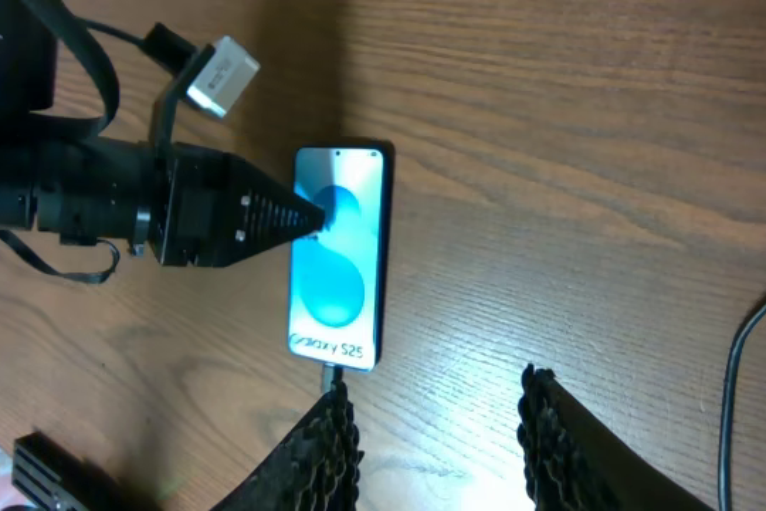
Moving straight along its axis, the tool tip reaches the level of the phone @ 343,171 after 0.25 meters.
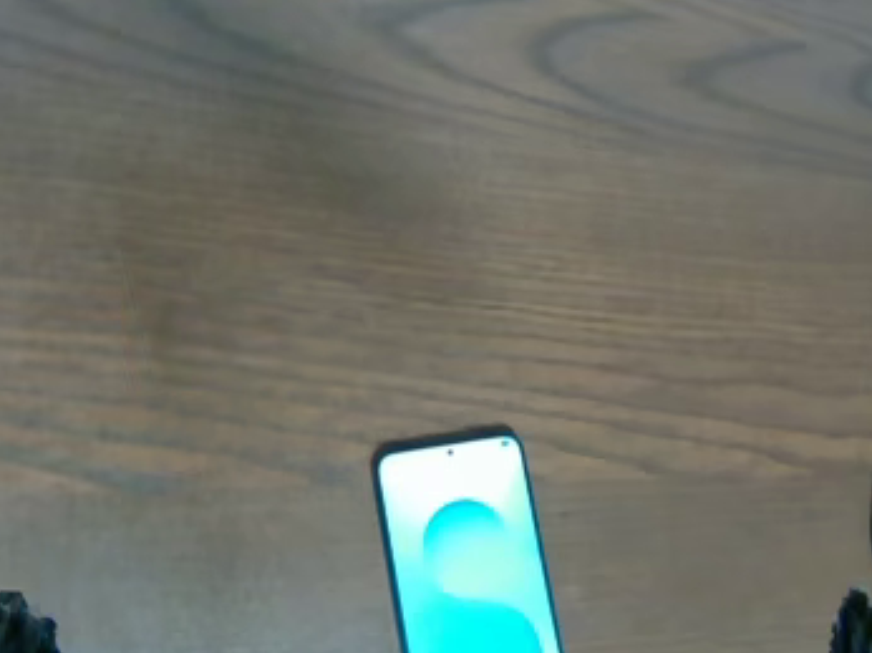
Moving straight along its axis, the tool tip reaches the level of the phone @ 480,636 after 0.21 meters.
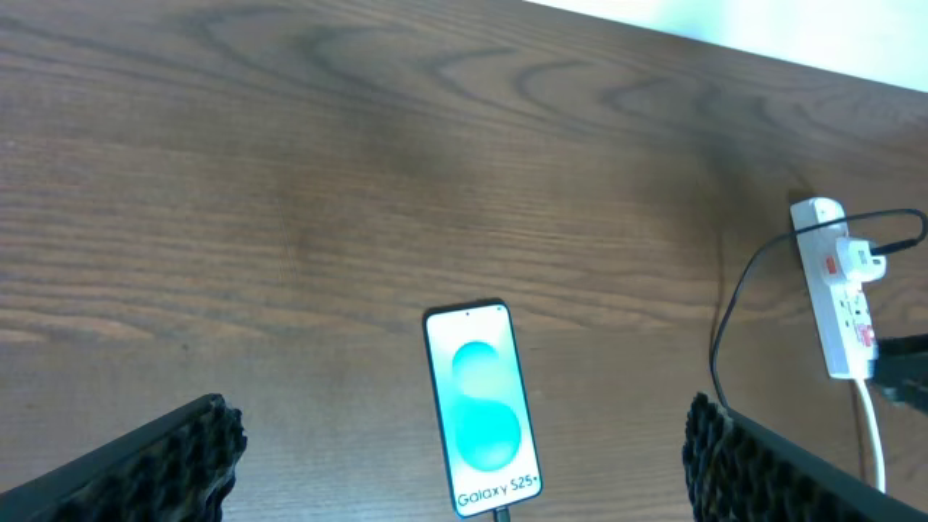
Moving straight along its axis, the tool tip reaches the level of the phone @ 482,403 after 0.22 meters.
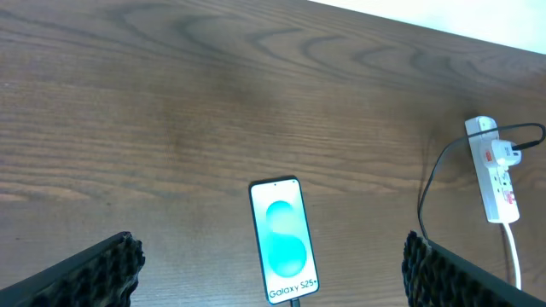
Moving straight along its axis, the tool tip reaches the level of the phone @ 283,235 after 0.22 meters.
